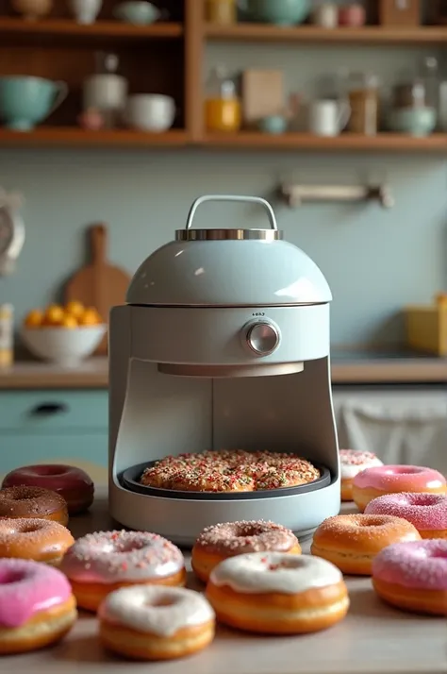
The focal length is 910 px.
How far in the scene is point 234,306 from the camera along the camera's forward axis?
4.08ft

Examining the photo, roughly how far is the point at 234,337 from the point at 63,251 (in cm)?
233

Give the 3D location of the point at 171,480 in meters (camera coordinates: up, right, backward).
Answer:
(-0.20, -0.07, -1.25)

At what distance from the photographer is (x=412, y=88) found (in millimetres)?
3311

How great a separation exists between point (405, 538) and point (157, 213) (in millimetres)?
2539

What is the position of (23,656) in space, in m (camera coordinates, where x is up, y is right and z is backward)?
(-0.30, -0.19, -0.86)

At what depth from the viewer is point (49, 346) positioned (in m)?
3.04

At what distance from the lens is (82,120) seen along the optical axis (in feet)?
10.4

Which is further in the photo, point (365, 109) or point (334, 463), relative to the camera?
point (365, 109)

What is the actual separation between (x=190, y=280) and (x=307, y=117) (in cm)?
219

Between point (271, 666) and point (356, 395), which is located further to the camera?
point (356, 395)

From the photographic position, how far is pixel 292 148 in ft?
11.1

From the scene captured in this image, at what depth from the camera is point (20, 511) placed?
1217mm

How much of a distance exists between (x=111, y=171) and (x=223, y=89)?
525 mm

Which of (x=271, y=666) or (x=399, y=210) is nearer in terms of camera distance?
(x=271, y=666)

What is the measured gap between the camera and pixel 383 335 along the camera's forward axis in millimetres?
3586

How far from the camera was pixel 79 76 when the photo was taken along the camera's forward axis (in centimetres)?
338

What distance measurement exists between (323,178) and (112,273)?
0.89m

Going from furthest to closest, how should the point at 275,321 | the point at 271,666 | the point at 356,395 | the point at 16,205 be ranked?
the point at 16,205 > the point at 356,395 > the point at 275,321 > the point at 271,666

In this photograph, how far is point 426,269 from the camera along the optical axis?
11.8 ft

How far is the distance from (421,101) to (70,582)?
2738 millimetres

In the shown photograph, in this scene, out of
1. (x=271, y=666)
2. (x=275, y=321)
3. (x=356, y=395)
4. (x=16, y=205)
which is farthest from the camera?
(x=16, y=205)

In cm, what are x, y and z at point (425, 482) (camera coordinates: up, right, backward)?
(-22, 30, -135)
